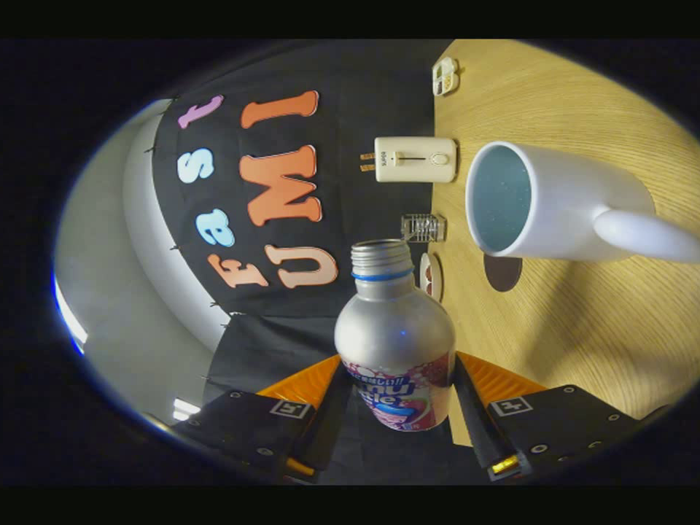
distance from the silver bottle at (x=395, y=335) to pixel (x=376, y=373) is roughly 1.0in
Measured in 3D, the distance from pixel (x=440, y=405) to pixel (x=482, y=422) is 2.5in.
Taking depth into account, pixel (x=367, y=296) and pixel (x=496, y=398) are 3.2in apart.
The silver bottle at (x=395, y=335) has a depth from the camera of 3.9in.
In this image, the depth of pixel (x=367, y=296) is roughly 4.3in.
